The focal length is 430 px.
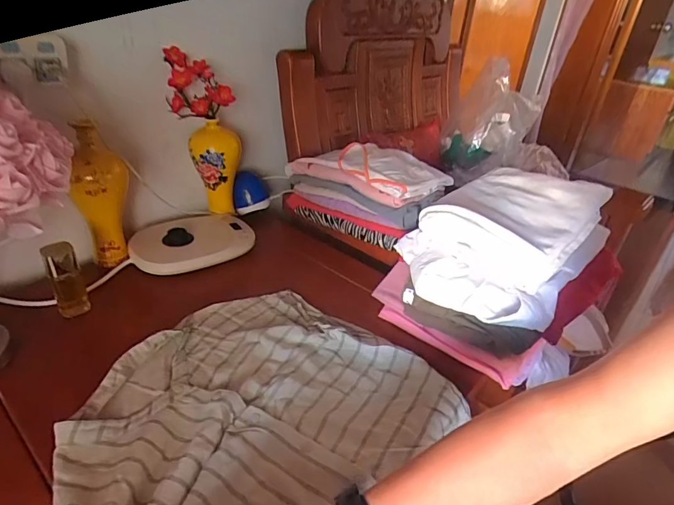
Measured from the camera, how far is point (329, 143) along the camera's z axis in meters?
1.02

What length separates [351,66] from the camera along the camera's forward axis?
102.9 centimetres

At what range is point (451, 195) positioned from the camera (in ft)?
2.20

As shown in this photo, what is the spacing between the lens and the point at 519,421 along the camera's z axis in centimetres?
36.0

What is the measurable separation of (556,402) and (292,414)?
0.991 ft

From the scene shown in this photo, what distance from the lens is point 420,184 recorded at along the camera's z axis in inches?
30.07

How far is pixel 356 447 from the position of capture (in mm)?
495

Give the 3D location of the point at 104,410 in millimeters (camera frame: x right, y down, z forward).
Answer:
(-278, 188, 513)

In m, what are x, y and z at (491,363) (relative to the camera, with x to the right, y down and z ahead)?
(0.217, 0.155, 0.602)

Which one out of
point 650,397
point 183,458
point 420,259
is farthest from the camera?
point 420,259

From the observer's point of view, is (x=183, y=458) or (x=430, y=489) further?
(x=183, y=458)

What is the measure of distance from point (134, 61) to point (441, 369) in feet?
2.24

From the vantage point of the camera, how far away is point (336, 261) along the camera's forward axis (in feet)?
2.97

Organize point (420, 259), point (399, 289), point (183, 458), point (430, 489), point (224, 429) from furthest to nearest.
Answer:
point (399, 289) → point (420, 259) → point (224, 429) → point (183, 458) → point (430, 489)

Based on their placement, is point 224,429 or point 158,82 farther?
point 158,82

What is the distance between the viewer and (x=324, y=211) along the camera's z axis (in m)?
0.86

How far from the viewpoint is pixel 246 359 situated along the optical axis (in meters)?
0.60

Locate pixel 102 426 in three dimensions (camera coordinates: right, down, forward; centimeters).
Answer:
(-26.4, 19.6, 48.3)

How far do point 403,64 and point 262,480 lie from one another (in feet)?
3.52

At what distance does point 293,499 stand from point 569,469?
0.861 ft

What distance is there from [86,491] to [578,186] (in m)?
0.74

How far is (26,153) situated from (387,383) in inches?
19.22
